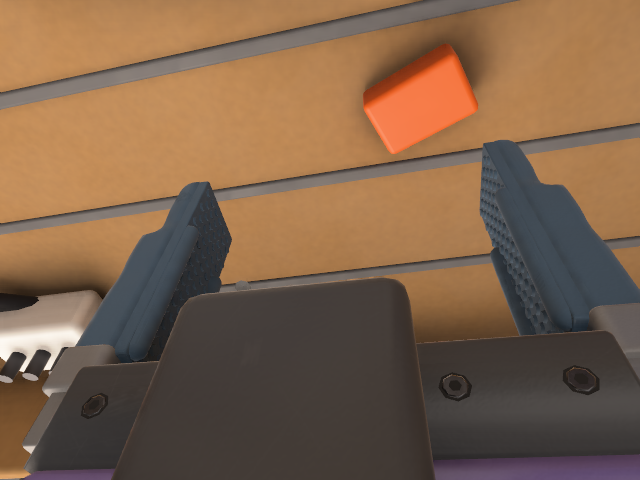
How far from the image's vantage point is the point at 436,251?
27.2 centimetres

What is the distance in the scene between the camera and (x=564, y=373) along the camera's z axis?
0.210 ft

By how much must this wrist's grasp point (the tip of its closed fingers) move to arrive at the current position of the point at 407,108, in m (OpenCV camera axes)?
(0.030, -0.043, 0.037)

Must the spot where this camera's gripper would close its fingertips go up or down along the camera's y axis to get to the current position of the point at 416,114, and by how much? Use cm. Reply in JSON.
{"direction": "up", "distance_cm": 4.1}

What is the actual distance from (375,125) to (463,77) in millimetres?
42

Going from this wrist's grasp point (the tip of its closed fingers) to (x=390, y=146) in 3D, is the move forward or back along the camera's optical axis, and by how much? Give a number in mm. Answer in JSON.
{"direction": "forward", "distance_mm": 50}

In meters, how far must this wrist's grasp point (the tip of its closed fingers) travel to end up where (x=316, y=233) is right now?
0.112

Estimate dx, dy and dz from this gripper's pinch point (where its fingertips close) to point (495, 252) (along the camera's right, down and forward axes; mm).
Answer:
(45, 20, -24)

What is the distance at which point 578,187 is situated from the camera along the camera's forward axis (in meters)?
0.238

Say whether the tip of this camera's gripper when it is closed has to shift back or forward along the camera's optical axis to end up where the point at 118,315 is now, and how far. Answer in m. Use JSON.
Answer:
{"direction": "back", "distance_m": 0.051}

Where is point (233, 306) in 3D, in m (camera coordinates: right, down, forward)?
(-0.011, 0.009, 0.057)

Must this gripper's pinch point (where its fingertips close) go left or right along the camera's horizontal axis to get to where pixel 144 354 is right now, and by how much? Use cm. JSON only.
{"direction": "left", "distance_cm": 5.0}

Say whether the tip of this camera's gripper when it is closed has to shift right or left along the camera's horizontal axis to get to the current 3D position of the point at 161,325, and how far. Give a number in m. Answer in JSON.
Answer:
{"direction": "left", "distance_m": 0.051}

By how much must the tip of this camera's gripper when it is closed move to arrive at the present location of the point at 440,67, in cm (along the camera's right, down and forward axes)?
(4.2, -5.7, 2.6)

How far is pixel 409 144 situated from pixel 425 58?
0.038m

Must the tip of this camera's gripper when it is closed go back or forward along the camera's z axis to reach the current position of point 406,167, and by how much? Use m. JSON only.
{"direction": "forward", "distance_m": 0.076}

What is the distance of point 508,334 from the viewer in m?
0.318

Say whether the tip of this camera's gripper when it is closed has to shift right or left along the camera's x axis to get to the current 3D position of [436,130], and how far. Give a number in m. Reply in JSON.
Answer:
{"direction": "right", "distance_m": 0.045}

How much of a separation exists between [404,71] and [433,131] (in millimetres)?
30

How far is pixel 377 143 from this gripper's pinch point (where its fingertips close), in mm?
82
